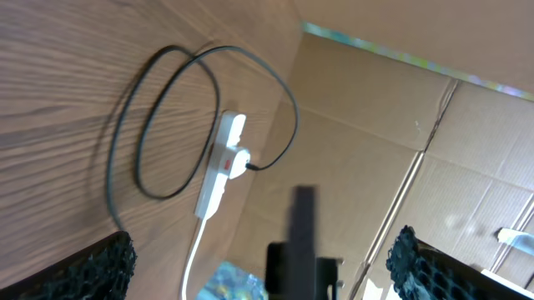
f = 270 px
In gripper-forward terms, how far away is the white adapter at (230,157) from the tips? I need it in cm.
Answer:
32.9 centimeters or so.
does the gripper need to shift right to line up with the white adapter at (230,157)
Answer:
no
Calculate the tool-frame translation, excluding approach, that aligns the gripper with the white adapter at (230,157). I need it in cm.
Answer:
Shift 6.1 centimeters to the left and 13.6 centimeters down.
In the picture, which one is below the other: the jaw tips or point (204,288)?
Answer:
Point (204,288) appears below the jaw tips in the picture.
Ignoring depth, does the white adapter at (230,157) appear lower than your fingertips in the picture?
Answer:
No.
